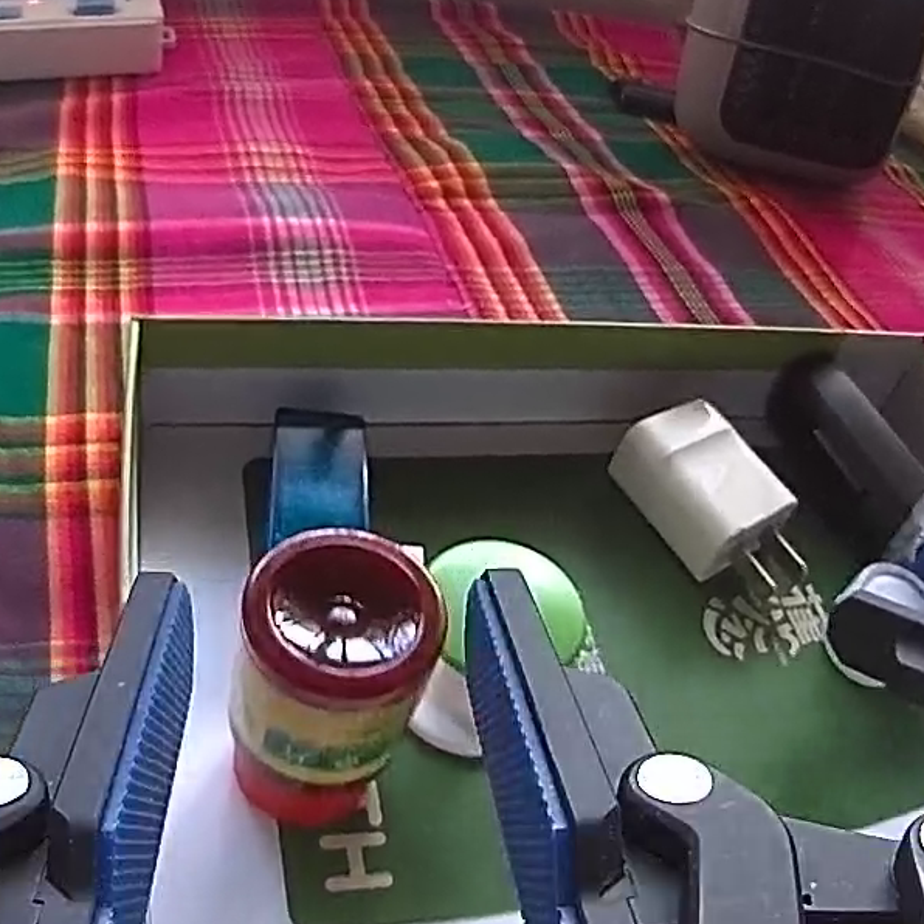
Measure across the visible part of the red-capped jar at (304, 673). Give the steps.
Actual size ≈ 2.8 cm
Opposite edges: (235, 667), (424, 686)
Apparent size = √((424 − 235)² + (686 − 667)²) = 190 px
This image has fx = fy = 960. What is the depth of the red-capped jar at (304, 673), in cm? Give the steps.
Depth = focal length × actual size ÷ apparent size = 960 × 2.8 ÷ 190 = 14.1 cm
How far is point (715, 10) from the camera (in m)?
0.371
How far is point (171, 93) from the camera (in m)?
0.381
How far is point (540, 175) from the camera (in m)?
0.366
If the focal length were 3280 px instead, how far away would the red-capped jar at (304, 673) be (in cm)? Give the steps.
Depth = focal length × actual size ÷ apparent size = 3280 × 2.8 ÷ 190 = 48.3 cm
